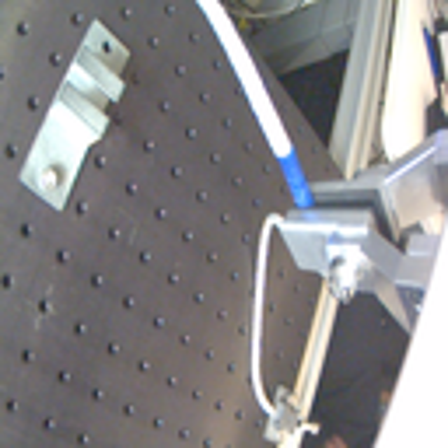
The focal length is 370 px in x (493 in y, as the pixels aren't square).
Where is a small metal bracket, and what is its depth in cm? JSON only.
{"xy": [78, 120], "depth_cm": 18.4}
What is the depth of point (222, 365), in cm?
27.5
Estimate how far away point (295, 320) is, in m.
0.329
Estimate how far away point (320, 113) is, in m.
0.828
